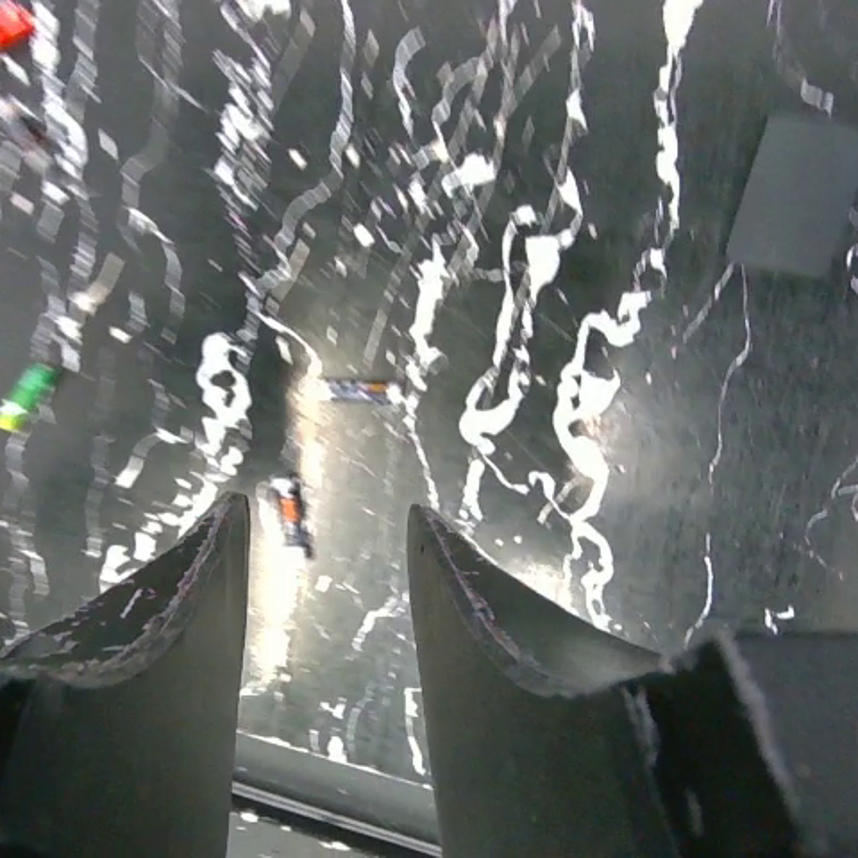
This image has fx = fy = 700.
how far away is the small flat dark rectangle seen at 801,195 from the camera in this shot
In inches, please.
10.5 in
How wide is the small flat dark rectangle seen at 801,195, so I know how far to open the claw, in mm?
39 mm
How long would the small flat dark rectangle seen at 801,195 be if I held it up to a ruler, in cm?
6.1 cm
